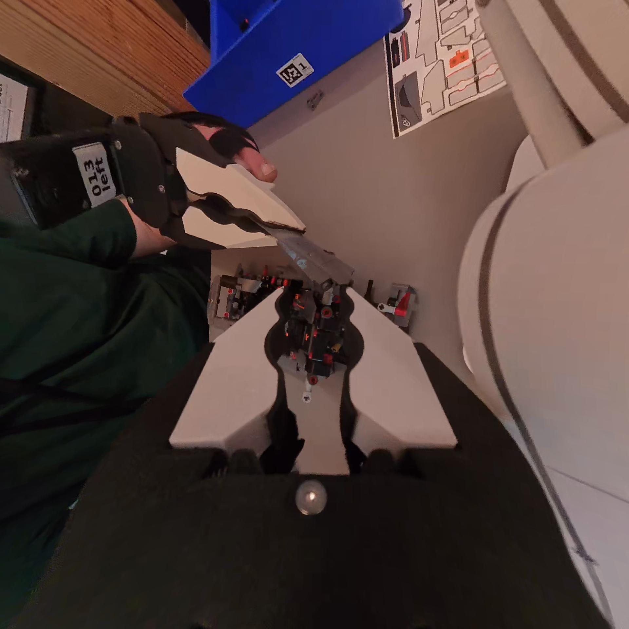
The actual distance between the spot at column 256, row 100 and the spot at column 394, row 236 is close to 11.5 in.
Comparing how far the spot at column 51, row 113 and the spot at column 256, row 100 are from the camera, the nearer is the spot at column 256, row 100.
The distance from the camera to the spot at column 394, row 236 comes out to 11.4 in.
